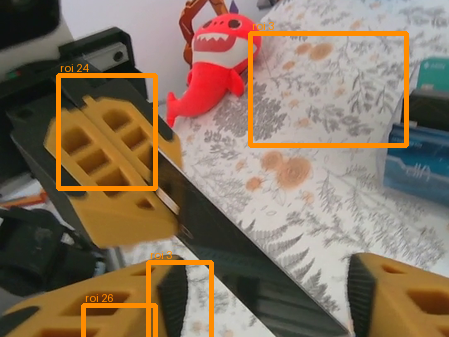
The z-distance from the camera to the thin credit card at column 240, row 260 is 12.2cm.
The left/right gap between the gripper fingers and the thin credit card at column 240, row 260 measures 1.0cm left.
